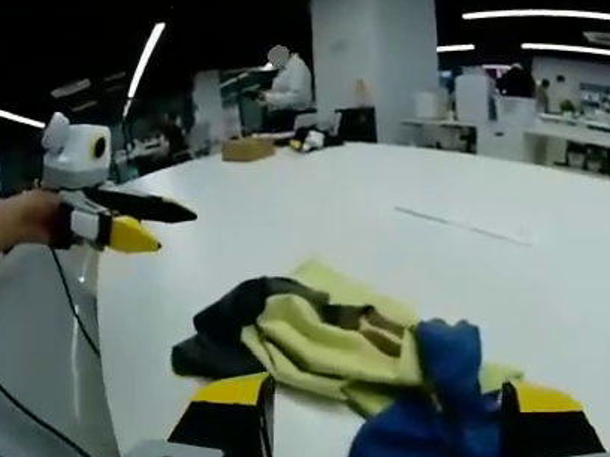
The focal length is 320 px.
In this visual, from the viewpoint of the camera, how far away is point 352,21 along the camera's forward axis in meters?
2.734

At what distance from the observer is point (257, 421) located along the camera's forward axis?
0.076m

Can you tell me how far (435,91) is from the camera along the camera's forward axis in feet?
8.157

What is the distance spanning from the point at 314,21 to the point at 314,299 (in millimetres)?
3757

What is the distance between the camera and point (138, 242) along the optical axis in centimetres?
25.4

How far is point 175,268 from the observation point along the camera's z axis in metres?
0.522

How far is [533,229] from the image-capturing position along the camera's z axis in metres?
0.436

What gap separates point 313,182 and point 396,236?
1.423 ft

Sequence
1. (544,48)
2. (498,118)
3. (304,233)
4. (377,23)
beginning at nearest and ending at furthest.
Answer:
(304,233) < (498,118) < (377,23) < (544,48)

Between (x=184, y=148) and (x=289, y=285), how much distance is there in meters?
5.075

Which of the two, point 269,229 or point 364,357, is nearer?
point 364,357

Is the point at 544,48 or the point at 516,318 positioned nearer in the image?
the point at 516,318

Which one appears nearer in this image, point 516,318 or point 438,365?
point 438,365

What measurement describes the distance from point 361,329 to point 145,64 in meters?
5.913

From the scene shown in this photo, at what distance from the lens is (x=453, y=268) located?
38.3 cm

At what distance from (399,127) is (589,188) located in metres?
2.570

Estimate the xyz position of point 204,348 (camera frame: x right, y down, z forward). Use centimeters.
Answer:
(-10.9, 12.0, 29.9)

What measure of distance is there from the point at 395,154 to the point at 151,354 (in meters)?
1.035

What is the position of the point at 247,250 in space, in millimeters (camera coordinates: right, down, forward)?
(-100, 37, 541)

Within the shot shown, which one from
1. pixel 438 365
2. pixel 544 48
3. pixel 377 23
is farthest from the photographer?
pixel 544 48

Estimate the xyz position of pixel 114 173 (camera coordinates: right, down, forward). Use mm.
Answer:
(-3068, -835, 4314)

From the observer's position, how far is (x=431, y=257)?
417mm

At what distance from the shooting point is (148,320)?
0.389m
